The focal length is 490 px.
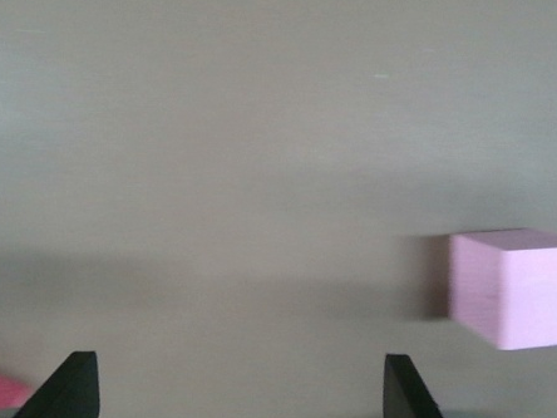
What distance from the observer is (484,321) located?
0.309m

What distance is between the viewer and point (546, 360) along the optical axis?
36.3cm

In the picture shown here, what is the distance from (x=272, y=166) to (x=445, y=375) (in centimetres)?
19.6

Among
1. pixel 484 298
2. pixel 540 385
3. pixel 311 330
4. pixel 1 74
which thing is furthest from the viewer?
pixel 540 385

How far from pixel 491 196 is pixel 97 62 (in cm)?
27.5

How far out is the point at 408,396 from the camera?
0.410 ft

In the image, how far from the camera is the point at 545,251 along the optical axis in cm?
28.8

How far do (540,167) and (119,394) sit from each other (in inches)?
12.81

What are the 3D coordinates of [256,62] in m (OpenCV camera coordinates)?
(-0.014, -0.092, 0.303)

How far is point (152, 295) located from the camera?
0.310m

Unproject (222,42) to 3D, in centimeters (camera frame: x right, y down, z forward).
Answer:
(-3.5, -10.4, 29.8)

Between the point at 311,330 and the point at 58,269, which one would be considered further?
the point at 311,330

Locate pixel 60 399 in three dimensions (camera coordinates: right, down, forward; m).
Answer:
(-0.056, 0.049, 0.125)

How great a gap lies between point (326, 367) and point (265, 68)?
203 mm

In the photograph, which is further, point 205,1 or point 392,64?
point 392,64

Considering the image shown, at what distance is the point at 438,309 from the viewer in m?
0.344

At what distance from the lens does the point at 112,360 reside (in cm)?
31.1

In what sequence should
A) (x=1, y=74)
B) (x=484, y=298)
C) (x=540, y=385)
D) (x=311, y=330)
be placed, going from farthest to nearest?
(x=540, y=385), (x=311, y=330), (x=484, y=298), (x=1, y=74)

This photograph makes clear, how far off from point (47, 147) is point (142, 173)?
2.29 inches

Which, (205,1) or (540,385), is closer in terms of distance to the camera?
(205,1)

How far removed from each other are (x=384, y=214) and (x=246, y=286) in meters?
0.104

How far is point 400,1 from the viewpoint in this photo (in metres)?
0.314

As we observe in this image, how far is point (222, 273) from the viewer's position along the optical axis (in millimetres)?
316
